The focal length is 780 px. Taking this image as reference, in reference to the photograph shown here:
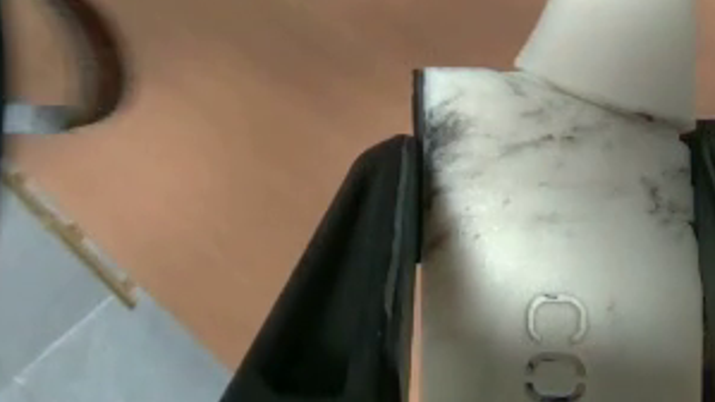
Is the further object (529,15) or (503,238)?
(529,15)

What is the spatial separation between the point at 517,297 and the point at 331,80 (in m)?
0.51

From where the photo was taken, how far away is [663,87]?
115mm

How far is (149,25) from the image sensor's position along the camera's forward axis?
69.8 centimetres

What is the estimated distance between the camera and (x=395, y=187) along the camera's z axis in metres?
0.11

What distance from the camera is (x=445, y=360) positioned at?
0.388 feet

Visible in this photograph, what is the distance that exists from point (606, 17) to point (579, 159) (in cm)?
2.3

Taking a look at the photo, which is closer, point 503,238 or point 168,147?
point 503,238

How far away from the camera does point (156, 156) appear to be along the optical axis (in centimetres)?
60.1

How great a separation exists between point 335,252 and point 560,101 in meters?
0.04

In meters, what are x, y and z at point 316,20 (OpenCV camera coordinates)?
(-0.032, -0.151, 0.664)

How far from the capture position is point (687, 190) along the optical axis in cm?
11.4

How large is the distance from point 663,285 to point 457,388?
0.04 meters

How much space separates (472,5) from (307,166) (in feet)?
0.66

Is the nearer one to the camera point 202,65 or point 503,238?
point 503,238

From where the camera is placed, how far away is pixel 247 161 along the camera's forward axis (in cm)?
58.2

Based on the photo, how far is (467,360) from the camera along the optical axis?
0.385ft

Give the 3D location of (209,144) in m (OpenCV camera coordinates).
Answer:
(-0.106, -0.042, 0.600)

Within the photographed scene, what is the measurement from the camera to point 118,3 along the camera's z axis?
28.03 inches

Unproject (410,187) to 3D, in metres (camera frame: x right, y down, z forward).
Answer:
(0.008, -0.002, 0.118)

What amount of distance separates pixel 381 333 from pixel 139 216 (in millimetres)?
501
